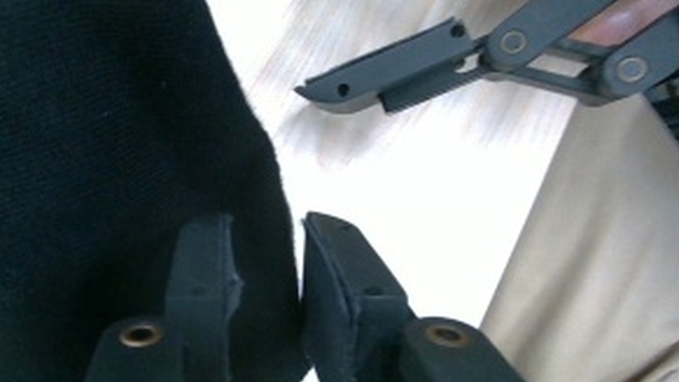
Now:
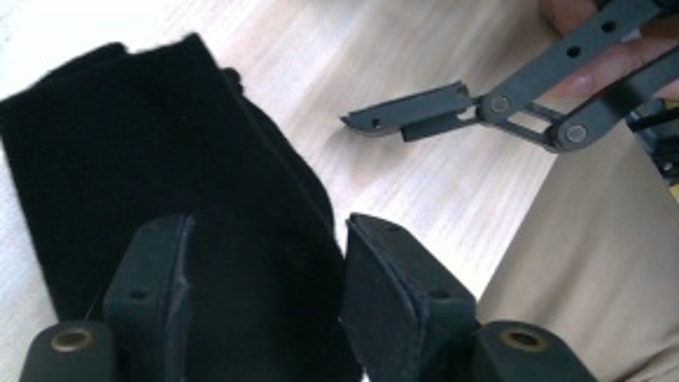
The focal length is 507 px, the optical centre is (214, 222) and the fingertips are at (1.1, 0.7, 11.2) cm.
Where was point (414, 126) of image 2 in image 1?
[396, 90]
